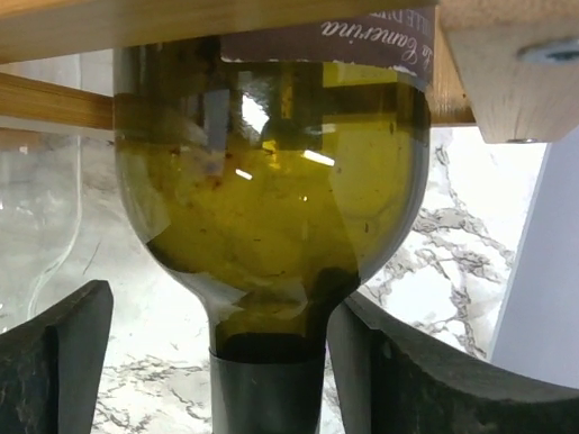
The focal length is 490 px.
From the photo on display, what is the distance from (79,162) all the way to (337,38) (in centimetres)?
19.2

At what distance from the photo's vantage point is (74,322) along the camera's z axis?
0.108 meters

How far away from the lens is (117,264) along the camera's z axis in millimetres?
250

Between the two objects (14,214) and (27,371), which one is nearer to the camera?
(27,371)

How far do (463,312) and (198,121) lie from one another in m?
0.305

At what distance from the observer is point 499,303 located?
1.184 feet

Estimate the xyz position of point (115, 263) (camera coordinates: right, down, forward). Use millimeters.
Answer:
(-93, 25, 249)

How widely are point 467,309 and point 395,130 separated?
0.931ft

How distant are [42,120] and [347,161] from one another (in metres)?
0.067

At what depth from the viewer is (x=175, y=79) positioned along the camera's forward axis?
0.088 meters

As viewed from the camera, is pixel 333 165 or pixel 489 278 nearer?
pixel 333 165

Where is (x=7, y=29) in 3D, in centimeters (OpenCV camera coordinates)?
(-4.1, -2.7, 6.7)

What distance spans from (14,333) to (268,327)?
0.054 metres

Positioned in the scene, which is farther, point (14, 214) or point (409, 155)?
point (14, 214)

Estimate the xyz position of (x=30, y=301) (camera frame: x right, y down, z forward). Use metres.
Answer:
(-0.131, 0.043, 0.233)

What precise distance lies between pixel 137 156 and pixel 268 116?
3.0 cm

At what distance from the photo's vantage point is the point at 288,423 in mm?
113

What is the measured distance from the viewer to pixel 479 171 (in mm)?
344

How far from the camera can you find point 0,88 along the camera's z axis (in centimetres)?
9.1

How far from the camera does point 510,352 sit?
1.236 ft

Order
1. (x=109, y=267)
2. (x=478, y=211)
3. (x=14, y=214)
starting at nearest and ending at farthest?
(x=14, y=214) → (x=109, y=267) → (x=478, y=211)

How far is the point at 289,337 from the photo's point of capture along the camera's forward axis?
11.0 cm

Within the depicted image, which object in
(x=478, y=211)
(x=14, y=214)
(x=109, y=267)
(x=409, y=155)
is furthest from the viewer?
(x=478, y=211)
